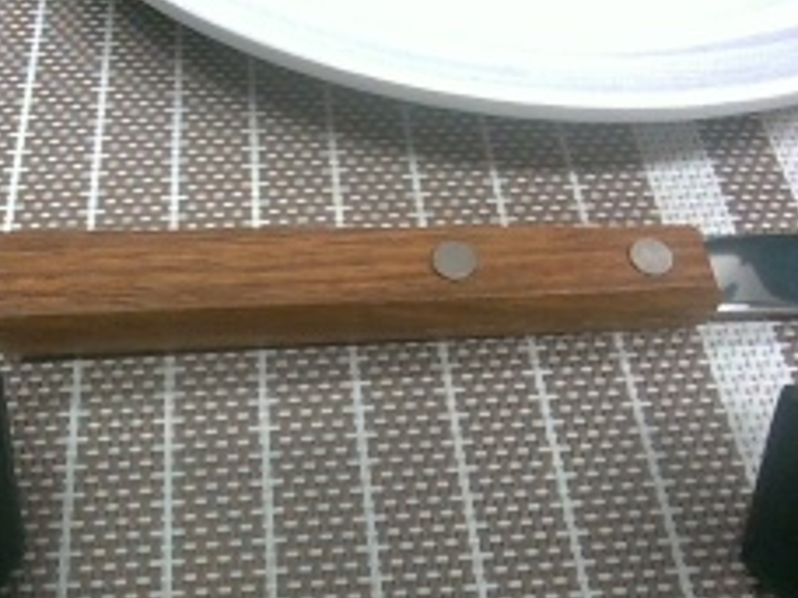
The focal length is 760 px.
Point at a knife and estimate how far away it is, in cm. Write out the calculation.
Position in the image: (92, 292)
Edge pixels: (515, 228), (517, 333)
Size in the image = √((517 − 515)² + (333 − 228)²) = 105 px
Physical size ≈ 1.4 cm
Distance = focal length × physical size / size in the image = 760 × 1.4 / 105 = 10.1 cm
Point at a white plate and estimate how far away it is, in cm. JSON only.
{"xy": [572, 43], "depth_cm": 13.0}
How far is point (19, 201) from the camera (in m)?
0.118
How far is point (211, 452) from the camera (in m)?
0.100
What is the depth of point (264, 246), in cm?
10.0
